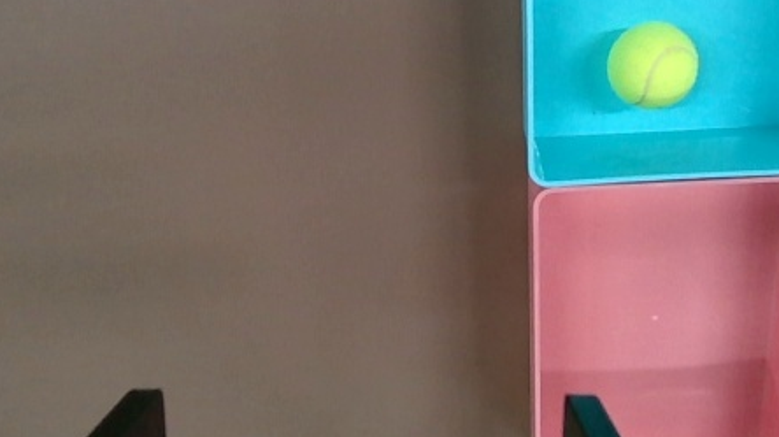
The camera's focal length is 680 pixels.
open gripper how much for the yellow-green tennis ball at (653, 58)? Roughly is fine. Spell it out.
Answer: Sixty-four millimetres
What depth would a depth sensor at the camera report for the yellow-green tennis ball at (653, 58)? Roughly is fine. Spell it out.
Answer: Four hundred ninety-eight millimetres
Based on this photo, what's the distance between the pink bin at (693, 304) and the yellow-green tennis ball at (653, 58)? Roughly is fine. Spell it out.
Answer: Two hundred forty-four millimetres
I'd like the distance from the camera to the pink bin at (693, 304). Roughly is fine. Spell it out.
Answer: Six hundred nine millimetres
